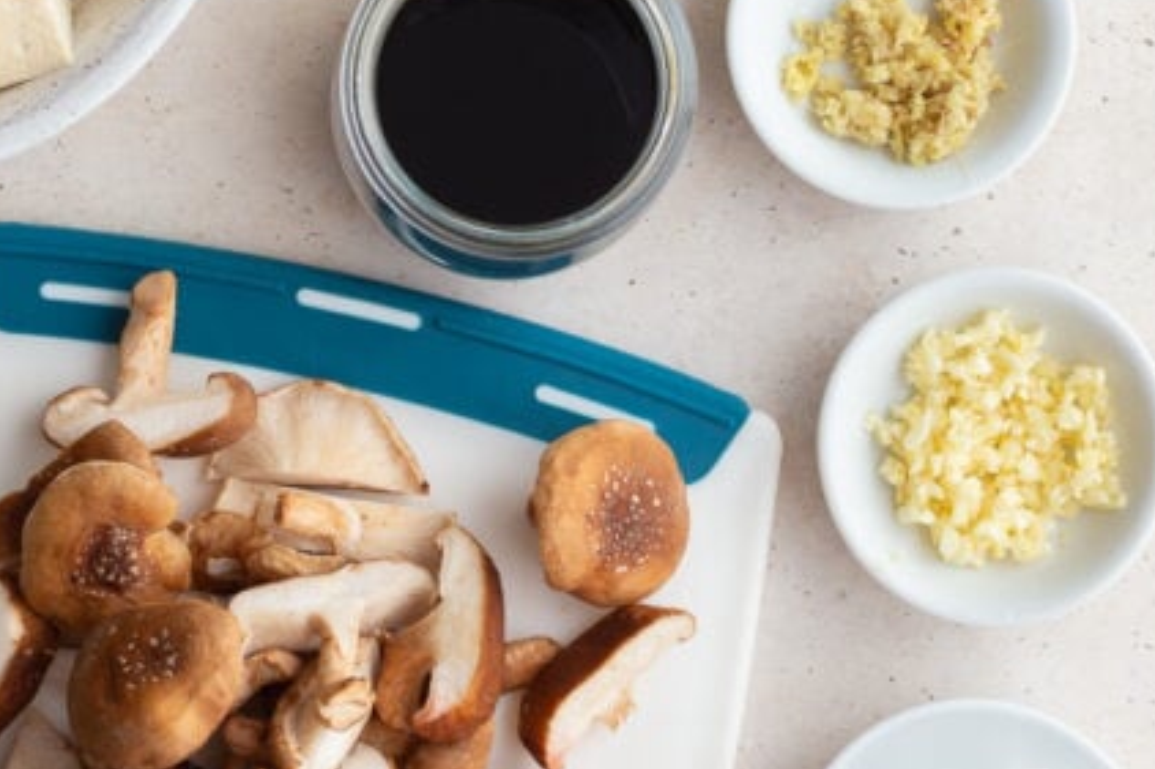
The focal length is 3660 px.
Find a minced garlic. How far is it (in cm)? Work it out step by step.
Pixel: (997, 441)
Endpoints: (956, 327), (1035, 559)
Apparent size = sqrt((1035 - 956)^2 + (559 - 327)^2) = 245 px
Real size ≈ 5.3 cm
Distance = focal length * real size / apparent size = 3660 * 5.3 / 245 = 79.2 cm
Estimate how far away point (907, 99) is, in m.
0.79
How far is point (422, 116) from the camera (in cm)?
77.7
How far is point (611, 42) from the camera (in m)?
0.78
